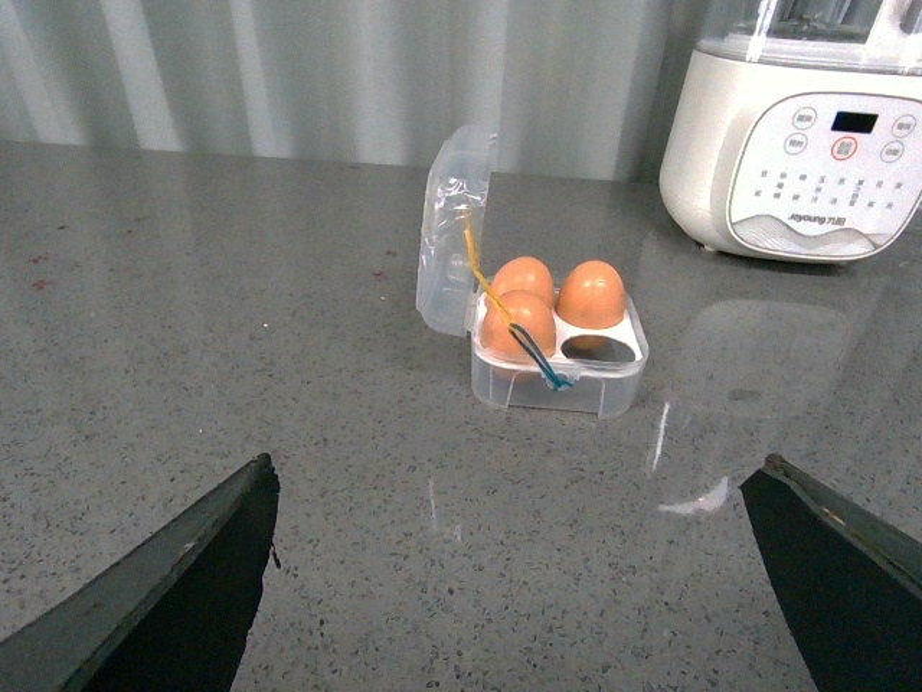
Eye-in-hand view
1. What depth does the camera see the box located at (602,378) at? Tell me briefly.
31.6cm, roughly.
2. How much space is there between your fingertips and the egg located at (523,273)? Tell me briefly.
About 26.2cm.
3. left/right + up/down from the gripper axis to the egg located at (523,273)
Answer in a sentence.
It's 3.1cm to the right and 6.4cm down in the gripper's frame.
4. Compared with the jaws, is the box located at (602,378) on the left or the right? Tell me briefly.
Easy: right.
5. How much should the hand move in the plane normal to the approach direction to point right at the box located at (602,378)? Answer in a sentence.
The in-plane displacement from the gripper axis to the box located at (602,378) amounts to 7.0cm to the right and 10.0cm down.
